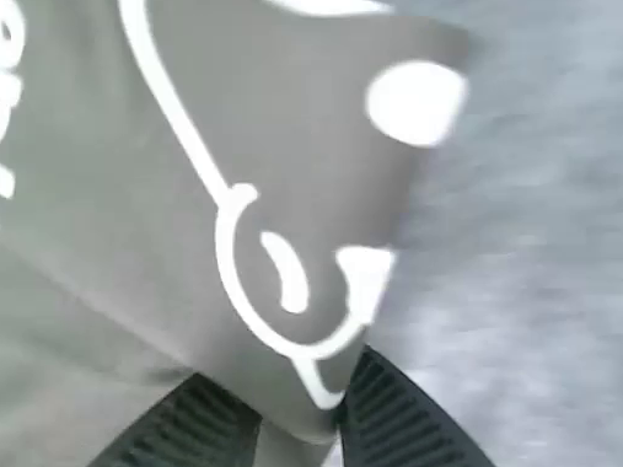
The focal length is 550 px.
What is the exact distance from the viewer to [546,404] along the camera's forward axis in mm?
168

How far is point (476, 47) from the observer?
0.132m

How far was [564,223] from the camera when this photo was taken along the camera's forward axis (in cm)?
14.7

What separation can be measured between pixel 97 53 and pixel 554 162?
114mm

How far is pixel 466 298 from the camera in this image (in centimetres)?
15.6

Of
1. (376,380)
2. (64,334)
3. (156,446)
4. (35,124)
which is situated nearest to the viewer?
(156,446)

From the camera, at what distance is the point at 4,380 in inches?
6.49

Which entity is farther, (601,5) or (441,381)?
(441,381)

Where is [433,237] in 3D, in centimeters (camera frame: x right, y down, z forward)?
(3.3, 0.1, 15.0)

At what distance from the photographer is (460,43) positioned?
13.1 cm

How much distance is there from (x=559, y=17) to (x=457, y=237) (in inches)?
2.30

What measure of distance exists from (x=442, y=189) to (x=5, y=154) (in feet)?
0.358

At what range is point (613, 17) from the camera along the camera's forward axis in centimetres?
12.8

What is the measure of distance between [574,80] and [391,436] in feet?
0.316

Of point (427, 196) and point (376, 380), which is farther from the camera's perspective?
point (427, 196)

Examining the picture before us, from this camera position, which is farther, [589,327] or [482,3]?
[589,327]

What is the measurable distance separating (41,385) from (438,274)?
119 millimetres

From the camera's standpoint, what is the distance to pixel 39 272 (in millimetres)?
150

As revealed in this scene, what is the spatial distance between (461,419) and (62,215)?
0.130 metres

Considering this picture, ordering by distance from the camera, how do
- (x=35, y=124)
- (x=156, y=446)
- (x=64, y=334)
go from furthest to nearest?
(x=64, y=334)
(x=35, y=124)
(x=156, y=446)

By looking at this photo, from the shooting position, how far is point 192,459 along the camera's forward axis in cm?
9.0

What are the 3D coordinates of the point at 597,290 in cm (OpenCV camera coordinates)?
(8.2, 1.6, 15.4)

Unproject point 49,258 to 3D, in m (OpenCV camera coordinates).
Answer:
(-0.067, 0.007, 0.148)
